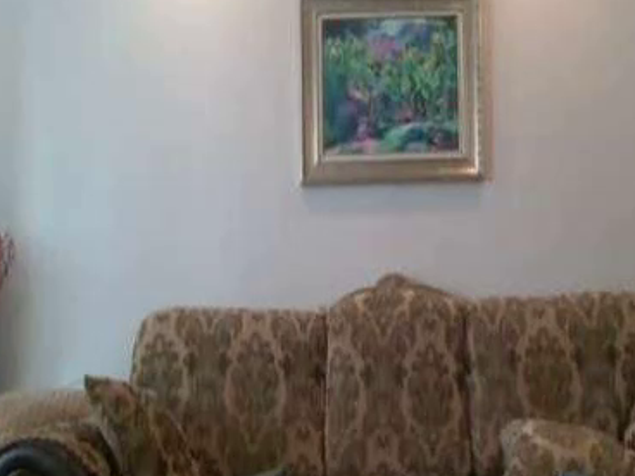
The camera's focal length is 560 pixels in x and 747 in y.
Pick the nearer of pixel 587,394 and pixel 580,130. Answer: Pixel 587,394
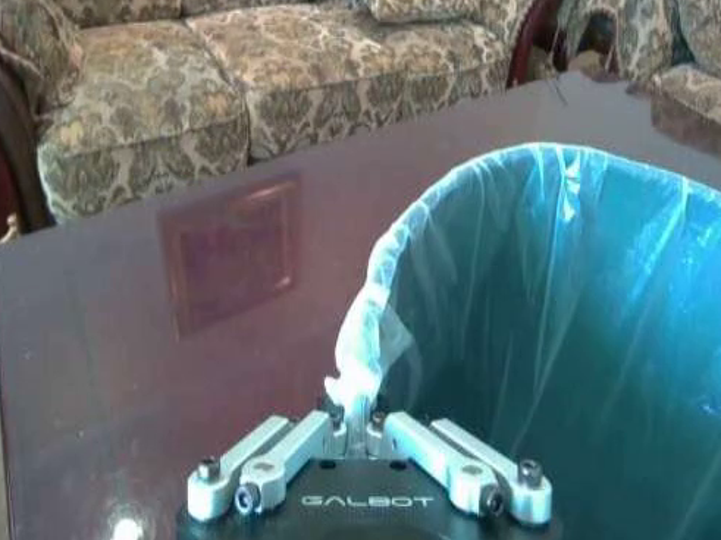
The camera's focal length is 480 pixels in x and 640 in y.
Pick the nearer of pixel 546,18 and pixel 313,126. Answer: Pixel 313,126
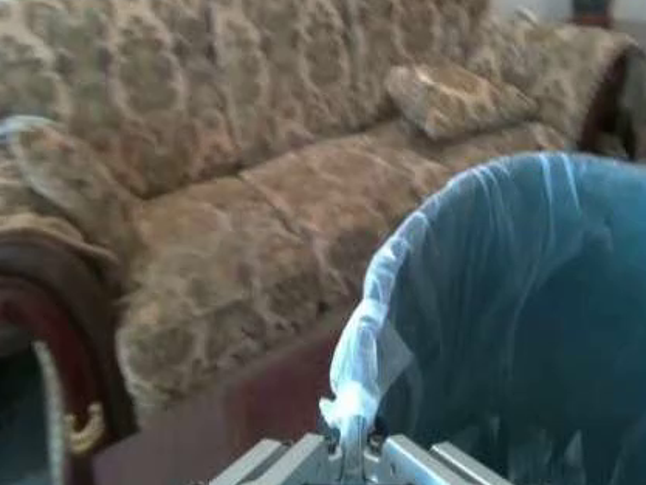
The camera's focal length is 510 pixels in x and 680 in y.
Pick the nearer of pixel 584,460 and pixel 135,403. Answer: Pixel 584,460
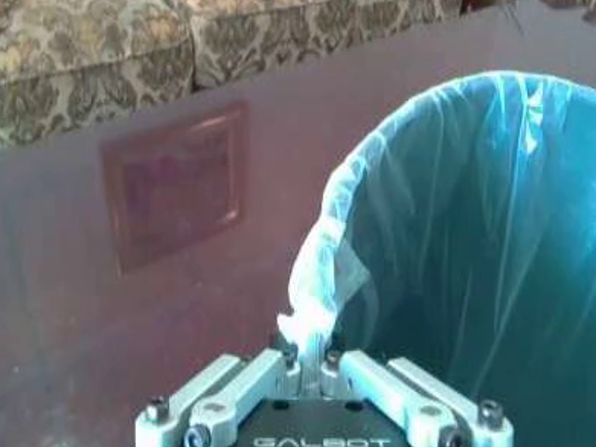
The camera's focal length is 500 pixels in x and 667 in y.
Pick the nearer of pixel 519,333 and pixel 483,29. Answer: Pixel 519,333
